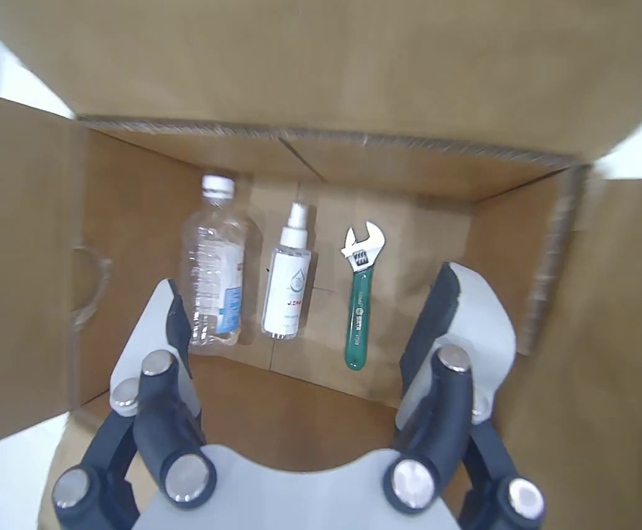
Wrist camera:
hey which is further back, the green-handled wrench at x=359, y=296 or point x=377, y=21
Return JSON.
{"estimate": "green-handled wrench at x=359, y=296"}
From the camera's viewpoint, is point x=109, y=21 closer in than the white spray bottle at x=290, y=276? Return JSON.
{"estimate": true}
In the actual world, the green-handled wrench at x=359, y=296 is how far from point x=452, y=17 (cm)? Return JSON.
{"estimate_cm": 23.8}
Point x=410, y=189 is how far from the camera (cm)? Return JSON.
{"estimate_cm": 26.8}
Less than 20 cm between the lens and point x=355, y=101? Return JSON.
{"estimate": true}
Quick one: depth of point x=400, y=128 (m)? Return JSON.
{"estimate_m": 0.142}
